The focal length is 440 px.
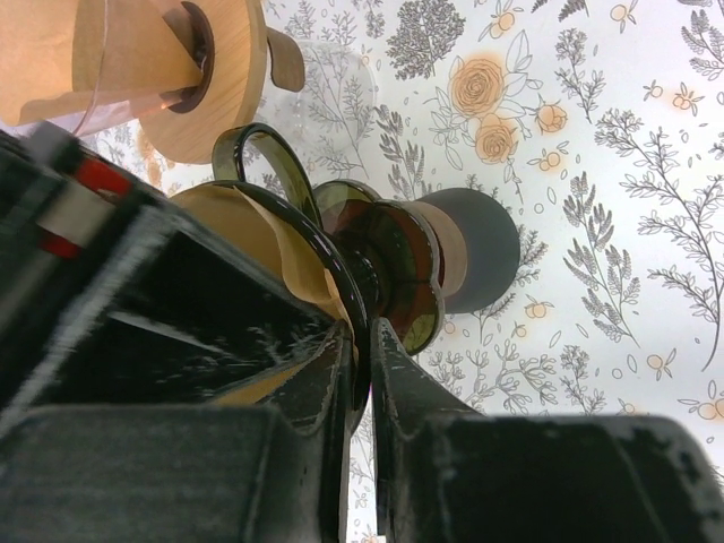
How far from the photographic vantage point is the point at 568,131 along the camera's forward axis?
0.913ft

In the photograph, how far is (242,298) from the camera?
0.381 ft

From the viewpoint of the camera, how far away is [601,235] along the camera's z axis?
0.275 metres

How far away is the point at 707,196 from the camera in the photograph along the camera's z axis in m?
0.243

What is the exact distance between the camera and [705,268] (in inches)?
9.74

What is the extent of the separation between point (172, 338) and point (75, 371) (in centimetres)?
2.1

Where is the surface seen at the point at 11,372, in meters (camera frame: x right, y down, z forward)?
(-0.068, 0.019, 0.083)

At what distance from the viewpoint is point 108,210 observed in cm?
8.5

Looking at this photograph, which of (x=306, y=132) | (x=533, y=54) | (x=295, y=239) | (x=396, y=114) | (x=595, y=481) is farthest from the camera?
(x=306, y=132)

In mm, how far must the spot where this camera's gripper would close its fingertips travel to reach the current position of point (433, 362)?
219

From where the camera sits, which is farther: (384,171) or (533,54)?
(384,171)

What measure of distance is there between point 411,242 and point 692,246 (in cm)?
17.1

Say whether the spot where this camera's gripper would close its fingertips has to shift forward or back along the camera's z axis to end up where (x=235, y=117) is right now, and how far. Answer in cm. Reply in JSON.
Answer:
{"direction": "forward", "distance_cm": 9.1}

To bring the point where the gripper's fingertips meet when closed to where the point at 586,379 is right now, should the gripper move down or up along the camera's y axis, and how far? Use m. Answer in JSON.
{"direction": "down", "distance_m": 0.051}

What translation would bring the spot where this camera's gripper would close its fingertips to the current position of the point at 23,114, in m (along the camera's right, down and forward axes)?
(-0.150, -0.089, 0.044)

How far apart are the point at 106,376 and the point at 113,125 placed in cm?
17.6

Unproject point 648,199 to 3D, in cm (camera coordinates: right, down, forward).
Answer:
(16.5, -4.3, 25.9)

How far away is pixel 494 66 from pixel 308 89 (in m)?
0.169

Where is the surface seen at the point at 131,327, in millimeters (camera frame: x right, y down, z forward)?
(-53, 12, 98)

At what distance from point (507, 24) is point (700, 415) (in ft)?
0.889

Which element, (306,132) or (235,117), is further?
(306,132)

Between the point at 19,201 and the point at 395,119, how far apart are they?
30.5cm

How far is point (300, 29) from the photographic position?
1.277 ft

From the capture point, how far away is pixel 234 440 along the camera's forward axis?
3.2 cm

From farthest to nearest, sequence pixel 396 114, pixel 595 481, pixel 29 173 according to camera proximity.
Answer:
pixel 396 114
pixel 29 173
pixel 595 481

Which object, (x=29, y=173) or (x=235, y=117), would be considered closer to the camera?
(x=29, y=173)

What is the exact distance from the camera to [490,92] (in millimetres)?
303
